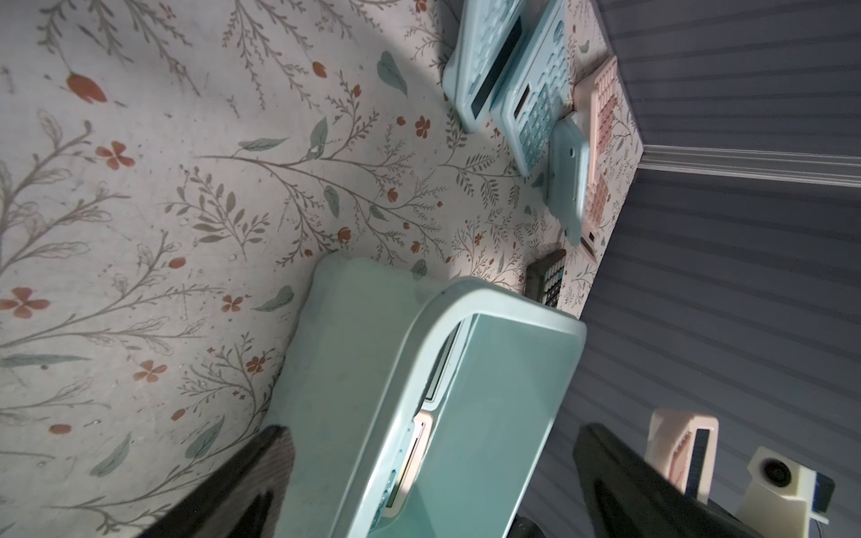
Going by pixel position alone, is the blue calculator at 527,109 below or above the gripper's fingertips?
above

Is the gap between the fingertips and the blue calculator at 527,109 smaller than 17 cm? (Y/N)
N

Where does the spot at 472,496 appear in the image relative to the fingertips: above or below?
below

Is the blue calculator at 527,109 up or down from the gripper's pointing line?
up

